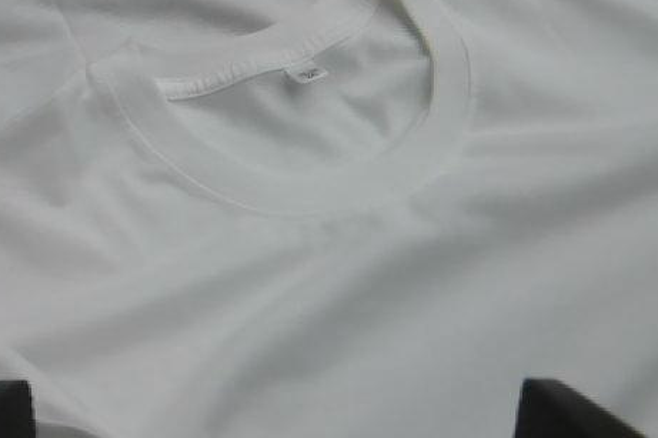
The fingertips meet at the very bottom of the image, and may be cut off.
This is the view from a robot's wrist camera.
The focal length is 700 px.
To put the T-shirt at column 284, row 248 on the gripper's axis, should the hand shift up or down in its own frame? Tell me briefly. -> You'd move down.
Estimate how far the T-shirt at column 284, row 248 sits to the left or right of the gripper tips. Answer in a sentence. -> The lateral offset of the T-shirt at column 284, row 248 from the gripper fingertips is 5 mm right.
